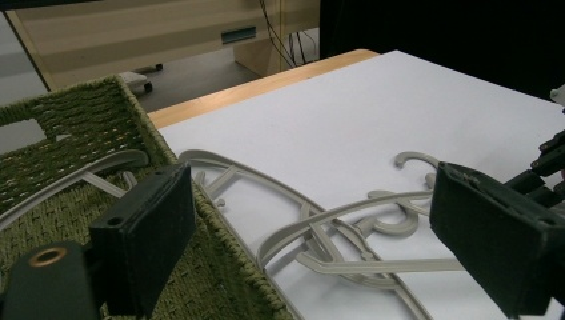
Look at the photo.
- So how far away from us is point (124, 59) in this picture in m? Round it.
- 1.28 m
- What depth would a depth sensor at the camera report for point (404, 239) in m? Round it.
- 0.29 m
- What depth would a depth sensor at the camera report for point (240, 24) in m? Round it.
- 1.50 m
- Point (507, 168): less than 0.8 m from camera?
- yes
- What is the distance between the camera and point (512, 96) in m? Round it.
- 0.53 m
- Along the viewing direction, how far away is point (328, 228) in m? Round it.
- 0.30 m
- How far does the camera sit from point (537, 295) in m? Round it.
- 0.06 m
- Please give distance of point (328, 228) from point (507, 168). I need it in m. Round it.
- 0.26 m
